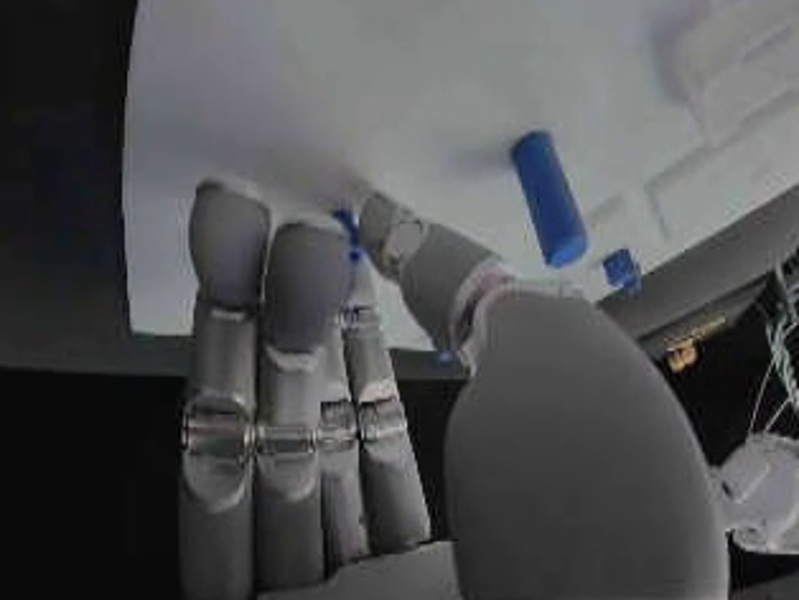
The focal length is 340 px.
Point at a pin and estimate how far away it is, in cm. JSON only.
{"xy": [550, 199], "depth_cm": 10.1}
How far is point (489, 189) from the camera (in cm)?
14.7
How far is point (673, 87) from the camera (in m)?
0.11
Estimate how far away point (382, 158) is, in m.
0.12
